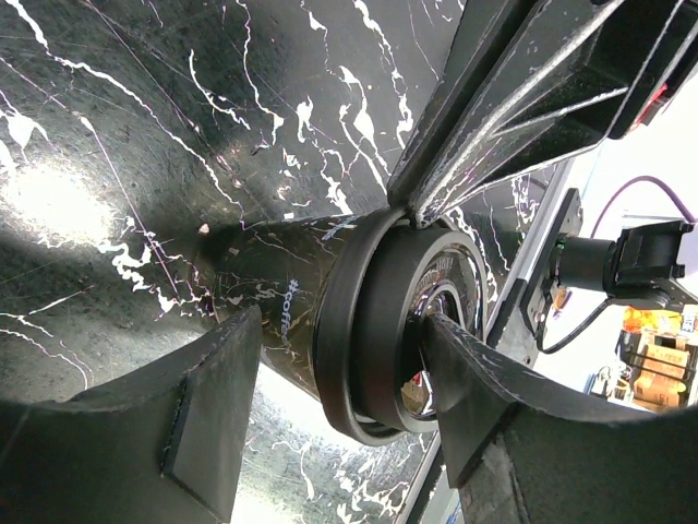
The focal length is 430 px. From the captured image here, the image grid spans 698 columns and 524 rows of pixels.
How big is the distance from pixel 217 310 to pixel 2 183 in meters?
0.090

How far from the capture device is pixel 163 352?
187 mm

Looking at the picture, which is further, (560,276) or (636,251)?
(560,276)

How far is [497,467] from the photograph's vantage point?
7.9 centimetres

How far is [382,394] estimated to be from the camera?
126 millimetres

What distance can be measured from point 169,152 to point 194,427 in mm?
131

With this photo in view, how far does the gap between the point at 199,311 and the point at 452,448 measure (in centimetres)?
13.1

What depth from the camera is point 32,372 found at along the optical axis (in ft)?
0.498

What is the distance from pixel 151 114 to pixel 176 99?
13 mm

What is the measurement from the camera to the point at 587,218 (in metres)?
0.628

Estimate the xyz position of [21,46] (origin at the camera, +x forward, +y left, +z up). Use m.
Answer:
(0.138, 0.107, 0.072)

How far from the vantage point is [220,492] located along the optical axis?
0.101 metres

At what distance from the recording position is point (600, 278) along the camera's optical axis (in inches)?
18.90

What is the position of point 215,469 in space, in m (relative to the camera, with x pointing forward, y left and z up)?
(0.097, 0.031, -0.047)

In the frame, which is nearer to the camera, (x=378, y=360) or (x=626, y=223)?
(x=378, y=360)

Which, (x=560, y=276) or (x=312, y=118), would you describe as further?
(x=560, y=276)

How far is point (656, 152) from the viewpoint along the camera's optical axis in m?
0.692
